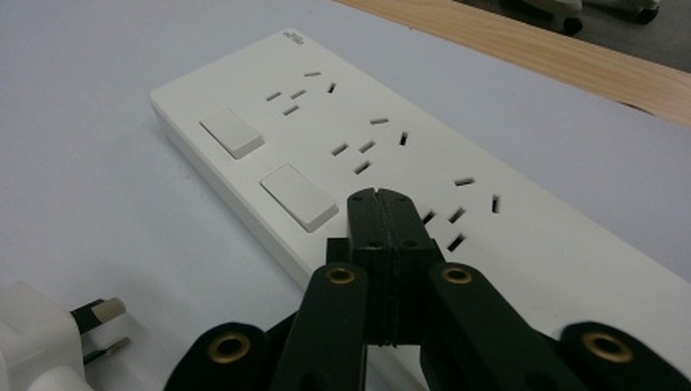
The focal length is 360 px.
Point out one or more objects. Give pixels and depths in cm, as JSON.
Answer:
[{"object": "white power strip", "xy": [343, 155], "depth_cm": 13.8}]

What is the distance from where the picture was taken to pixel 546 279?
10.9 cm

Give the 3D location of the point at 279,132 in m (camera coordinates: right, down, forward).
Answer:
(-0.027, -0.026, 0.146)

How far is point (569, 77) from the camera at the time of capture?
9.66 inches

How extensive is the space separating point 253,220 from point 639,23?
194.1 centimetres

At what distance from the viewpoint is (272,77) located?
0.167 m

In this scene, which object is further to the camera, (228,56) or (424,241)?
(228,56)

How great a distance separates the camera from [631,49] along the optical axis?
1333 mm

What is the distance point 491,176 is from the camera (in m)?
0.133

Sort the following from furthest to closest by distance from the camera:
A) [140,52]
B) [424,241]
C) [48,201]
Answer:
[140,52] → [48,201] → [424,241]

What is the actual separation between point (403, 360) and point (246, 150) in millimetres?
96

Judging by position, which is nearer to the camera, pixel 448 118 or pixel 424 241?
pixel 424 241

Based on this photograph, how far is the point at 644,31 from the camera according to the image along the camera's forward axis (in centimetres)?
140.5

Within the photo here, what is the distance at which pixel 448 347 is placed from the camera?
62 millimetres

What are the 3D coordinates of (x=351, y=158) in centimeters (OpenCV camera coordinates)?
(0.2, -1.4, 13.7)

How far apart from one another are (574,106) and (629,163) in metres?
0.043

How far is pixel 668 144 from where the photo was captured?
0.179m

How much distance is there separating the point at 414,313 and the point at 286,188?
69mm
